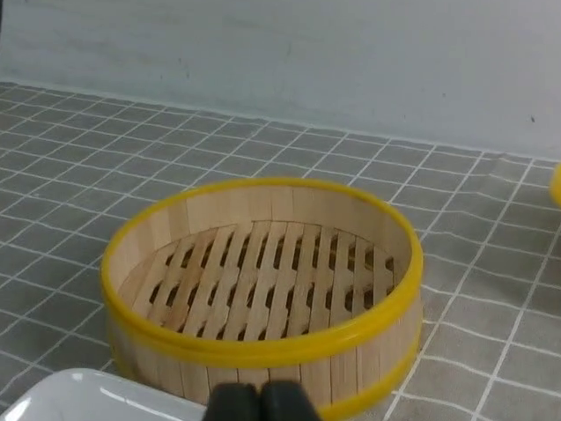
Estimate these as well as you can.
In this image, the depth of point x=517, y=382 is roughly 53.7 cm.
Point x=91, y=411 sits 50.1 cm from the camera.
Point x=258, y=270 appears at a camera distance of 63.1 cm.
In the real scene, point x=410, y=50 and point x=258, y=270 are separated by 34.6 cm, point to point.
